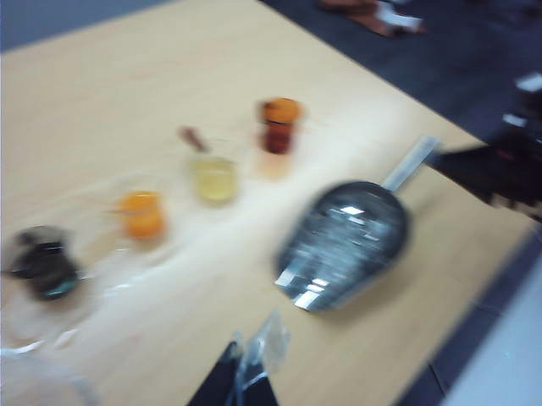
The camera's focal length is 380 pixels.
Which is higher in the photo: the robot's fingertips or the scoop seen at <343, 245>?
The scoop seen at <343, 245>.
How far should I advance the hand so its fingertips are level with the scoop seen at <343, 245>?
~307 millimeters.
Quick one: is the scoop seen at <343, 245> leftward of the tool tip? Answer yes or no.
No.
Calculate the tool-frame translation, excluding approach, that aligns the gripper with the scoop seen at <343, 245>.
83 millimeters to the right and 182 millimeters down.
